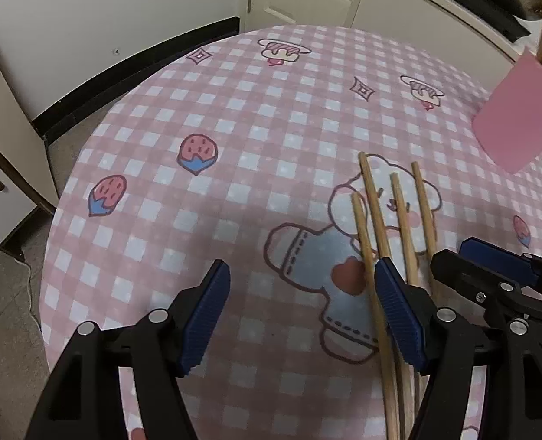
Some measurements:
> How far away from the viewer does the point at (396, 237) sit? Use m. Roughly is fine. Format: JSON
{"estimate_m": 0.15}
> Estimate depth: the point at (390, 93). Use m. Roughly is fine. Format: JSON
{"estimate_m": 0.21}
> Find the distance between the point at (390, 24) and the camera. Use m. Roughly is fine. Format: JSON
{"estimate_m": 0.38}
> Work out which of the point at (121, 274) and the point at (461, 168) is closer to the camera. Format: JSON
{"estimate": "point at (121, 274)"}
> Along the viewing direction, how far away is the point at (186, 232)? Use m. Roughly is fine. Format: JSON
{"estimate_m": 0.14}
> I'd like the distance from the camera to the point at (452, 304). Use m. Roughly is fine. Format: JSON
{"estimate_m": 0.13}
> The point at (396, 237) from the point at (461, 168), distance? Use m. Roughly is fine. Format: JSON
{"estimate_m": 0.10}
